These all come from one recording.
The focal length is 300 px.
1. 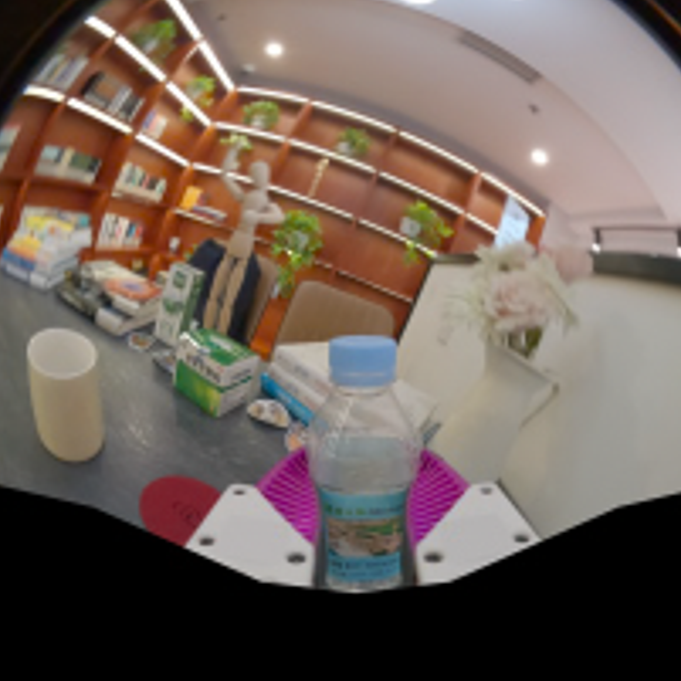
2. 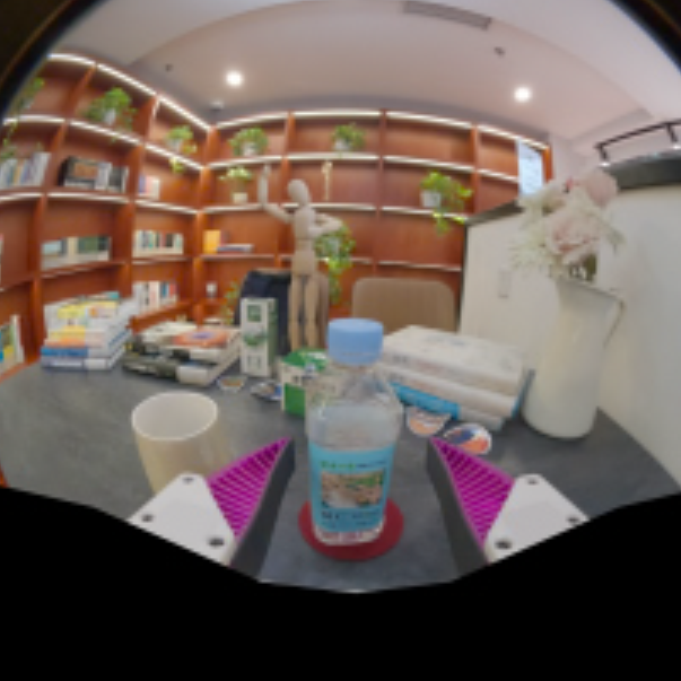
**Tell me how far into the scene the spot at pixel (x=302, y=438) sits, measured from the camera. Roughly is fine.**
That's 14 inches.

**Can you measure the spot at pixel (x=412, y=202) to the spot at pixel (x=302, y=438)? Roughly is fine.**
Just about 88 inches.

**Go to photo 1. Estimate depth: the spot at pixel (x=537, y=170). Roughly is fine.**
Roughly 65 inches from the viewpoint.

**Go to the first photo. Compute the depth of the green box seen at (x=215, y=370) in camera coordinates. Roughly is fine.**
About 13 inches.

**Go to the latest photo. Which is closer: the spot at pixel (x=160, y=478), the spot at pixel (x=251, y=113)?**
Looks like the spot at pixel (x=160, y=478).

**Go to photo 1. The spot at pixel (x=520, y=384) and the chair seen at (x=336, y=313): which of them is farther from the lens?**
Farther: the chair seen at (x=336, y=313)

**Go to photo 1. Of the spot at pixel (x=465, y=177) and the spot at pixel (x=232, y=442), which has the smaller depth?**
The spot at pixel (x=232, y=442) is closest.

